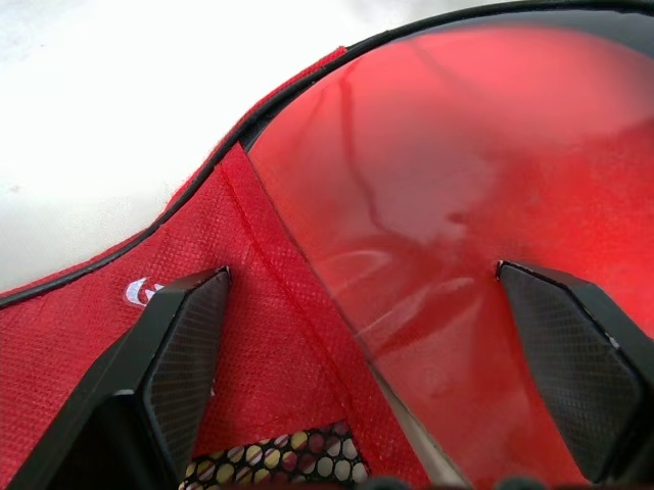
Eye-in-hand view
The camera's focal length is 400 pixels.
Camera-to-red case at <287, 307> range? Answer in a sentence.
Answer:
Seen from the camera, the red case at <287, 307> lies at a depth of 9.9 centimeters.
i need the depth for the spot at pixel <333, 82>
Answer in a sentence.
Answer:
Seen from the camera, the spot at pixel <333, 82> lies at a depth of 12.4 centimeters.
How far away does the spot at pixel <624, 285> sit from the point where this was shot? Tell me briefly.
Answer:
The depth of the spot at pixel <624, 285> is 10.2 centimeters.
The spot at pixel <287, 238> is less than 5 centimeters from camera, true?
Answer:
No
Which of the two, the spot at pixel <600, 383> or the spot at pixel <338, 254>, is further from the camera? Answer in a sentence.
Answer:
Looking at the spot at pixel <600, 383> and the spot at pixel <338, 254>, the one further back is the spot at pixel <338, 254>.
How far from the camera would you say the spot at pixel <593, 447> is? Answer in a sentence.
Answer:
Measured from the camera, the spot at pixel <593, 447> is 7.0 centimeters away.
